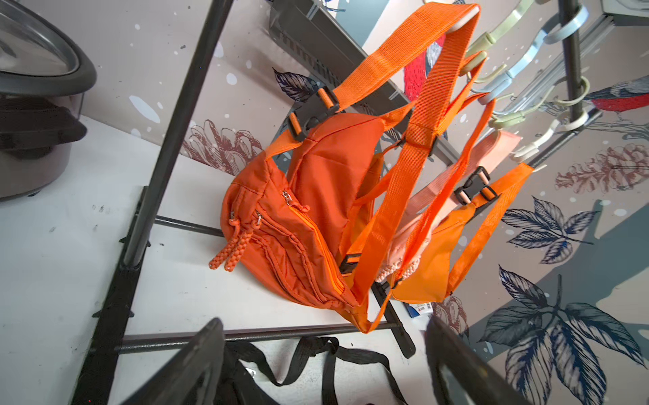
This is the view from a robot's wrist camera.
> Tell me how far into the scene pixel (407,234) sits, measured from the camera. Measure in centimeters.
42.4 centimeters from the camera.
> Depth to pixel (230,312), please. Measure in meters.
Depth: 0.363 meters.
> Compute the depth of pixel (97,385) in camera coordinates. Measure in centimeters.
It's 21.2 centimeters away.
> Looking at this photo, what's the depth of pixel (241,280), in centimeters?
41.4 centimeters or so.
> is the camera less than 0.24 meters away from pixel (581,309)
no
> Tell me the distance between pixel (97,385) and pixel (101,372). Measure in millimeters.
10 millimeters
